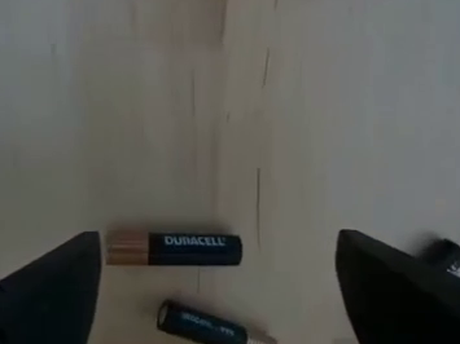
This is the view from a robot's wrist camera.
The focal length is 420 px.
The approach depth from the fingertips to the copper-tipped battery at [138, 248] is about 0.020 m.
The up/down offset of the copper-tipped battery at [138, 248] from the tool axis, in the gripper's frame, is 0.012 m down.
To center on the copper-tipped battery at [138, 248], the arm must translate left.
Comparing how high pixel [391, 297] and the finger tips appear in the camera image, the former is lower.
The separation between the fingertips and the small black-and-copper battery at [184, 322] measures 0.042 m.
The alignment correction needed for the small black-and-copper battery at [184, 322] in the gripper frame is 0.006 m left and 0.038 m down.
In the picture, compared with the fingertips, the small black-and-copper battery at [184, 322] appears lower.
